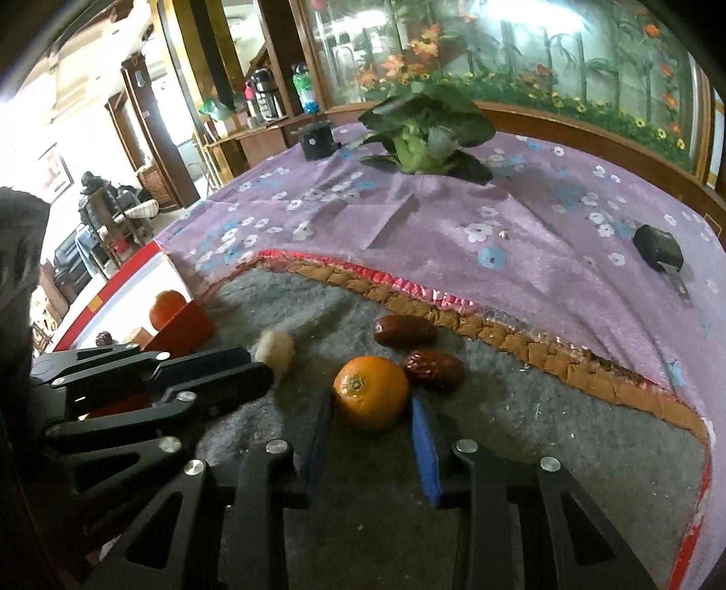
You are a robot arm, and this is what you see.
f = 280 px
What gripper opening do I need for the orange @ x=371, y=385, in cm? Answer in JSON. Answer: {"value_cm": 3.0}
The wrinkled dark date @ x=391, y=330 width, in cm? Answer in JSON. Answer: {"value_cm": 1.6}
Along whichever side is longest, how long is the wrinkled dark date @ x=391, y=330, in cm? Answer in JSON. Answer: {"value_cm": 3.2}
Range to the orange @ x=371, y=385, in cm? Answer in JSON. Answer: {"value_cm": 11.0}
